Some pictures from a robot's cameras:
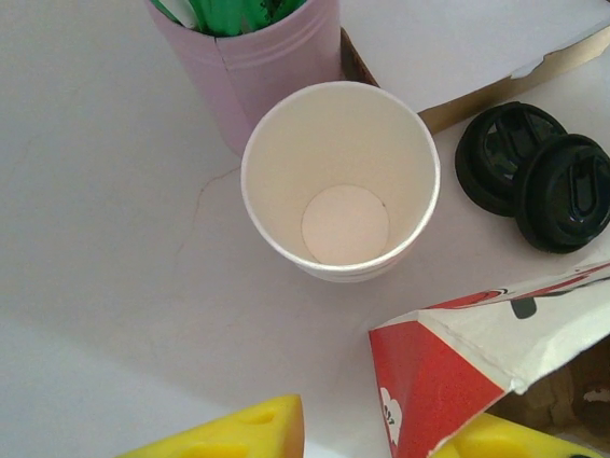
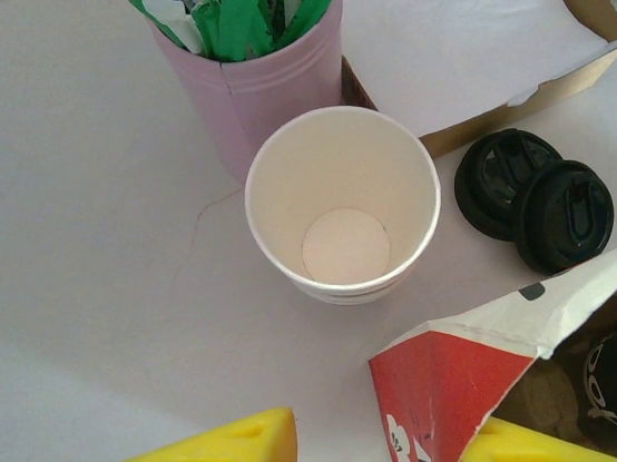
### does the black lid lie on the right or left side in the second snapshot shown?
right

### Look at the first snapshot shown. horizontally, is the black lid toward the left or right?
right

